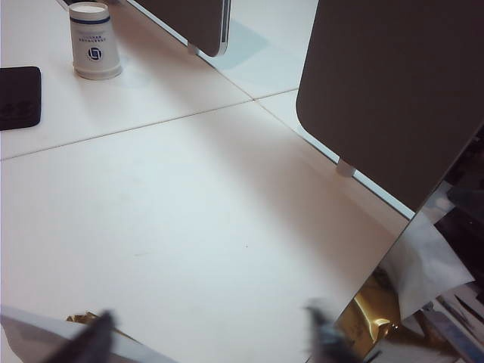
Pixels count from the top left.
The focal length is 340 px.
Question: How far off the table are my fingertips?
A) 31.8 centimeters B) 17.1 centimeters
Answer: B) 17.1 centimeters

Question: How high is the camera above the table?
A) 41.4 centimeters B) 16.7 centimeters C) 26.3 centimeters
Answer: C) 26.3 centimeters

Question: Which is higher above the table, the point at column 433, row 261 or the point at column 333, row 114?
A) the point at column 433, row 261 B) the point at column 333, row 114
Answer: A) the point at column 433, row 261

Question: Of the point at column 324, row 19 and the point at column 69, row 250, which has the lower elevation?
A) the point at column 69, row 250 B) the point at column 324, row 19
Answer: A) the point at column 69, row 250

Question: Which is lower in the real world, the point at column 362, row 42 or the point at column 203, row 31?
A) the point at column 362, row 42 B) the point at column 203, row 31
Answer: B) the point at column 203, row 31

